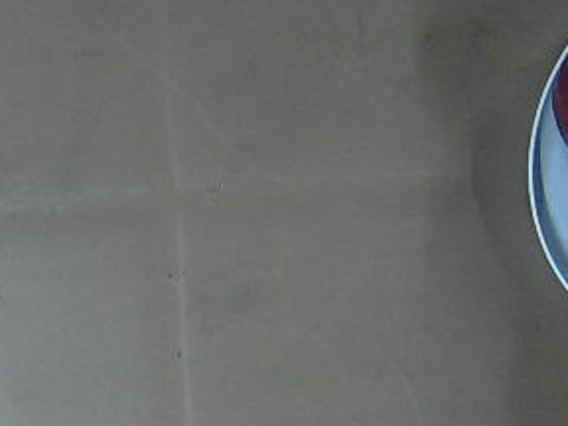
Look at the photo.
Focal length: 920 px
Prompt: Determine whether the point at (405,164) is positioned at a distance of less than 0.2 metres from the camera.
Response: nope

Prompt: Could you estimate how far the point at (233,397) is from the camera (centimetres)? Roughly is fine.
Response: about 43 centimetres

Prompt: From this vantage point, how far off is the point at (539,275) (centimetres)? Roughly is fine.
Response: about 45 centimetres

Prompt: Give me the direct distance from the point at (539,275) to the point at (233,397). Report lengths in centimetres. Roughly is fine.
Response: about 15 centimetres

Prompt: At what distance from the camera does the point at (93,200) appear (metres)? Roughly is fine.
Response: about 0.41 metres

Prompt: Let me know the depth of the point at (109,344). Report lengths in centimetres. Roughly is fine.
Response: about 42 centimetres

